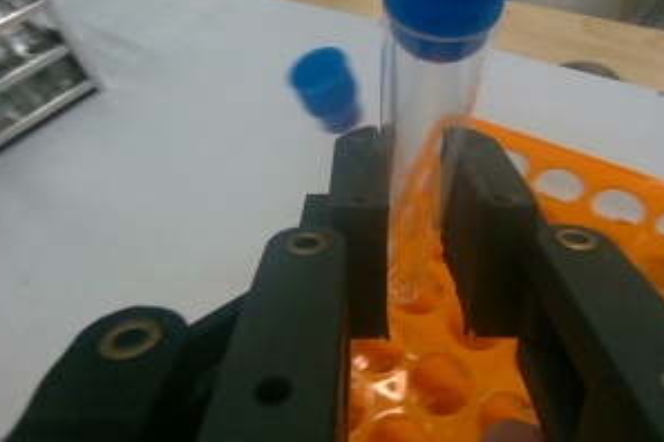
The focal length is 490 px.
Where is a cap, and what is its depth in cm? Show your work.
Position in the image: (320, 77)
Endpoints: (302, 104), (354, 78)
Size in pixels = sqrt((354 - 302)^2 + (104 - 78)^2) = 58 px
True size: about 1.5 cm
Depth = focal length * true size / size in pixels = 490 * 1.5 / 58 = 12.7 cm
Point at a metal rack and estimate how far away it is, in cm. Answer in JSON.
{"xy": [48, 79], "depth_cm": 33.5}
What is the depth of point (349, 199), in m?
0.080
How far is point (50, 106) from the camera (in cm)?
33.5
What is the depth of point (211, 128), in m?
0.315
